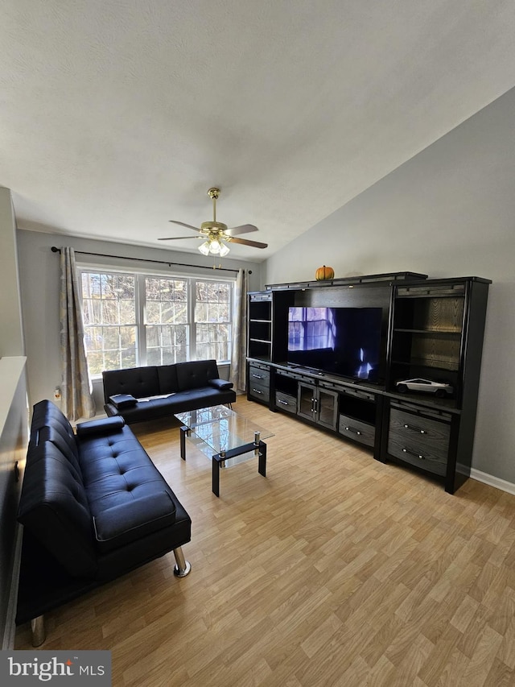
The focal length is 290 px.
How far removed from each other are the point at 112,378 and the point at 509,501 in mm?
4305

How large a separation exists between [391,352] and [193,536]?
2367 millimetres

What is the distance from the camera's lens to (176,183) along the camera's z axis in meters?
2.74

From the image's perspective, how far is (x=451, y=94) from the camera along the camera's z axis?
2.26m

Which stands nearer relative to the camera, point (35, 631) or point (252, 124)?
point (35, 631)

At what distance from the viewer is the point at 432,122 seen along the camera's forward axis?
2.52 metres

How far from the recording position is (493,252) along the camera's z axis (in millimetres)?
2551

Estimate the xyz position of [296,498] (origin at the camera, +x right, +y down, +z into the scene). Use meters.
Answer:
(0.32, 1.28, 2.37)

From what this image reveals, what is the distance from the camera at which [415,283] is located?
8.70ft

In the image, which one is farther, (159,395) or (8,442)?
(159,395)

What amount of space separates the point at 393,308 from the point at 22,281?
13.6 ft

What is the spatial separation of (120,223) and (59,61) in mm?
1903

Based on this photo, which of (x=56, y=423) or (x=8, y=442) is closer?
(x=8, y=442)

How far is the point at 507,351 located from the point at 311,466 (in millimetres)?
2033

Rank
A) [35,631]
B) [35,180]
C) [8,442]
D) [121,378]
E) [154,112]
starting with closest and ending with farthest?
[35,631] < [8,442] < [154,112] < [35,180] < [121,378]

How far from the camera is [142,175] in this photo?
259 centimetres

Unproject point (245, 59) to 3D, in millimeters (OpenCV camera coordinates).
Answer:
(-71, -1721, 1746)

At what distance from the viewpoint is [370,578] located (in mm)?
1684

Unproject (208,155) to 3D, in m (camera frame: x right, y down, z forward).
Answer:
(-0.42, -1.59, 2.44)

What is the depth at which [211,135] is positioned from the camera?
225 cm

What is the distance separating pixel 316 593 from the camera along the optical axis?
62.5 inches

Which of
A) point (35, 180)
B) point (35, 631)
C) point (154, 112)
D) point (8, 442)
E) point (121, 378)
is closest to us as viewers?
point (35, 631)

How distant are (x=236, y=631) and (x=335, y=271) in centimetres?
371
